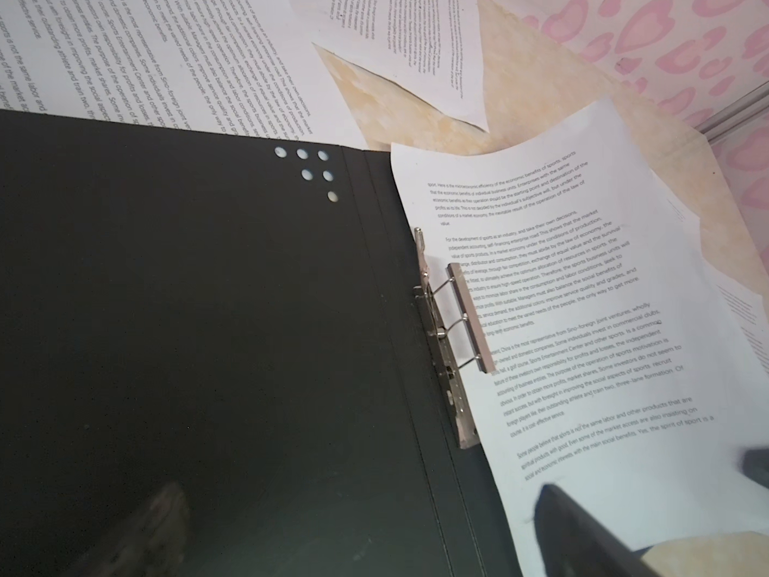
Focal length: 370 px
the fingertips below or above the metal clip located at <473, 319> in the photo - below
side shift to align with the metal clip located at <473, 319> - right 3 in
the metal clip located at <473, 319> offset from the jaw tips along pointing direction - 5 in
